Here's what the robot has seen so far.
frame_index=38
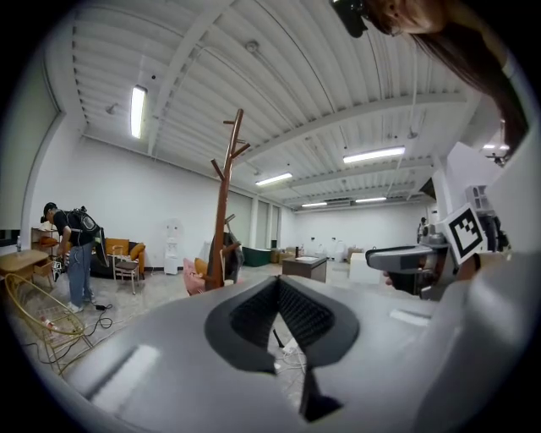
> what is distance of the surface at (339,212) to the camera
5.28 m.
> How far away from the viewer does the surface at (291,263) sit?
1.76 m.
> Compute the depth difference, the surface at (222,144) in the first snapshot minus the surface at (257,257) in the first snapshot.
-1.64 m.
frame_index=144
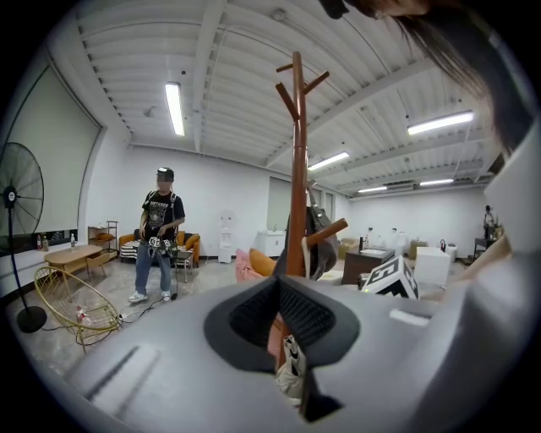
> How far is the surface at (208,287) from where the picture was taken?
1.63 m.
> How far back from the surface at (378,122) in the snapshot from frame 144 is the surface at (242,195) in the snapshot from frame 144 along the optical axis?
1.84 m.
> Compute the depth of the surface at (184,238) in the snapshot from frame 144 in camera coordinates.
2.46 m.
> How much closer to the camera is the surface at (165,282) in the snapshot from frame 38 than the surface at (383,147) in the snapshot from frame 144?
0.29 m.
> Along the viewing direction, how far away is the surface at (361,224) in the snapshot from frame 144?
4.62 m.
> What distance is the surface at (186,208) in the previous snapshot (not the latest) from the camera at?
2.94 m.
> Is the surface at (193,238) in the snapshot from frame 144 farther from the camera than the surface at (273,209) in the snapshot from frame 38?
No.
